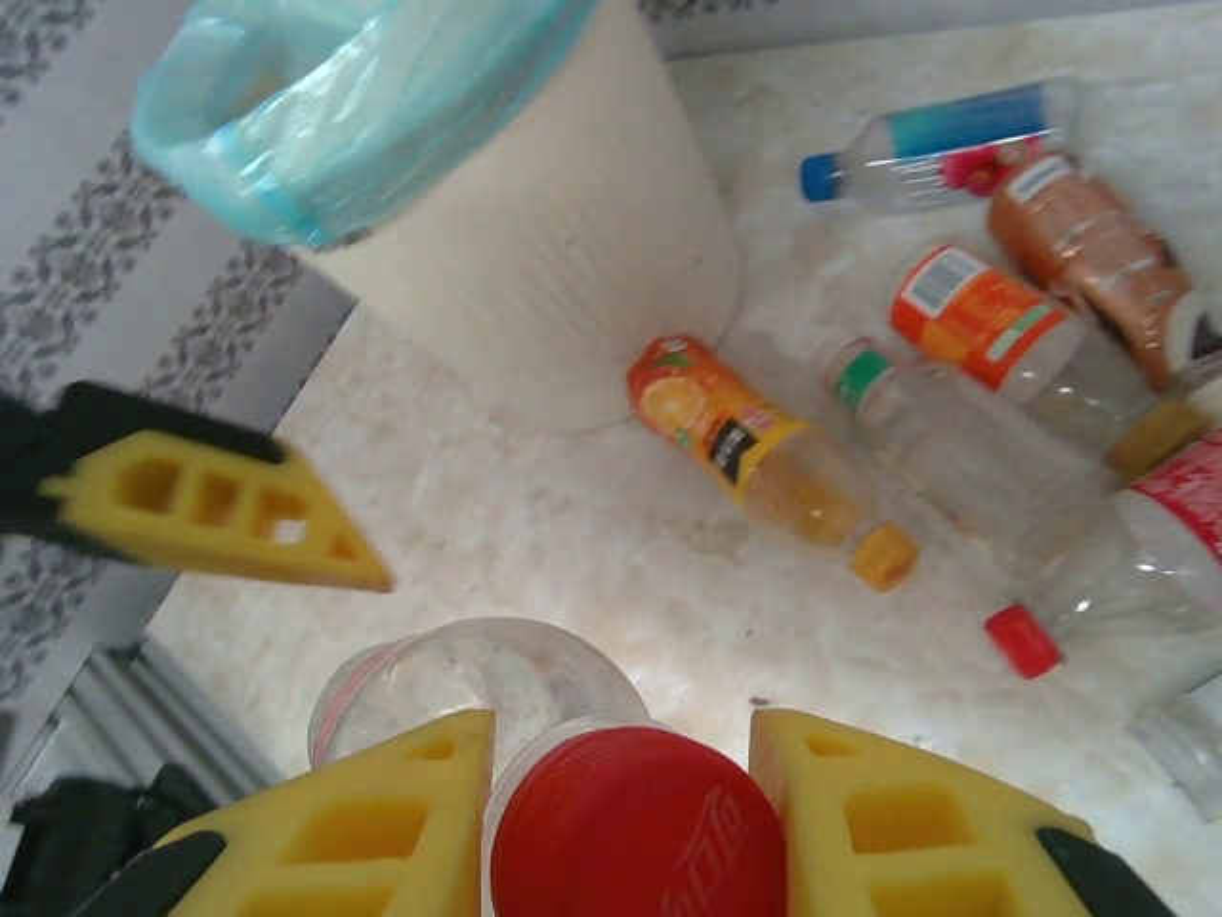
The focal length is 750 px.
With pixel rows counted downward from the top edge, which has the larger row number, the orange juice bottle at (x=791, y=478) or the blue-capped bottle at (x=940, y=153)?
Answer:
the orange juice bottle
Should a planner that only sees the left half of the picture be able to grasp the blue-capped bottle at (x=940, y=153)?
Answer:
no
